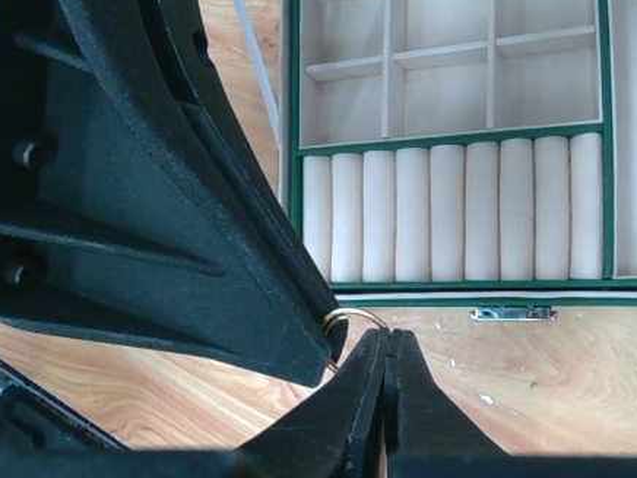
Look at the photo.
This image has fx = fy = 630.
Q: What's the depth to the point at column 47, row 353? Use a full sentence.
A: In camera coordinates, the point at column 47, row 353 has a depth of 454 millimetres.
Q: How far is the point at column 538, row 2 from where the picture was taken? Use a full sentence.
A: The distance from the camera to the point at column 538, row 2 is 281 millimetres.
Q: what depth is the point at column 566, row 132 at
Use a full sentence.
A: In this image, the depth of the point at column 566, row 132 is roughly 258 millimetres.
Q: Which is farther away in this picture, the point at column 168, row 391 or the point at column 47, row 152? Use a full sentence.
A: Depth comparison of the point at column 168, row 391 and the point at column 47, row 152: the farther is the point at column 168, row 391.
